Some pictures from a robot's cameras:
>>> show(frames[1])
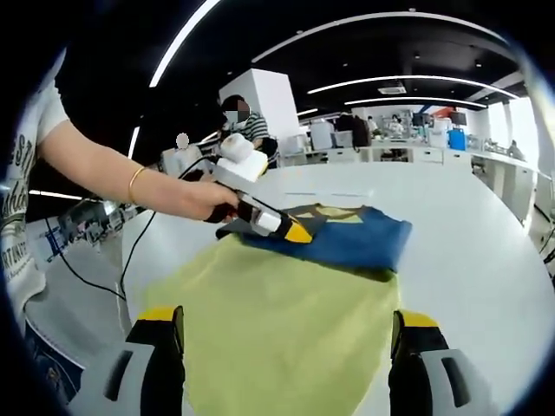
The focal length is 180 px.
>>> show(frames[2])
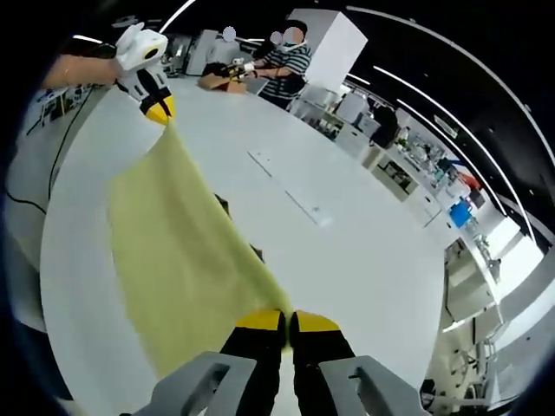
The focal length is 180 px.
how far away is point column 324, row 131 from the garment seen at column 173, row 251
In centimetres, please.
approx 281.1 cm
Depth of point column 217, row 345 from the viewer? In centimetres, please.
That's 14.8 cm.
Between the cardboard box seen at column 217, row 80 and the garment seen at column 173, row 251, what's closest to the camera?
I'd say the garment.
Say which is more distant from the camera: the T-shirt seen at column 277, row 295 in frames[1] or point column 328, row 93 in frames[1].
Point column 328, row 93 in frames[1] is further.
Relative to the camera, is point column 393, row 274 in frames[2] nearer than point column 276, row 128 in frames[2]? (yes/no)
Yes
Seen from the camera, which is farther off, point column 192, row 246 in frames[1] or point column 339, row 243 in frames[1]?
My answer is point column 192, row 246 in frames[1].
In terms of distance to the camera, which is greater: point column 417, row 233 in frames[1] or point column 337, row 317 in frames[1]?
Point column 417, row 233 in frames[1] is further away.
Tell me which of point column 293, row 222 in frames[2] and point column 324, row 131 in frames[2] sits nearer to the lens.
Point column 293, row 222 in frames[2] is closer.
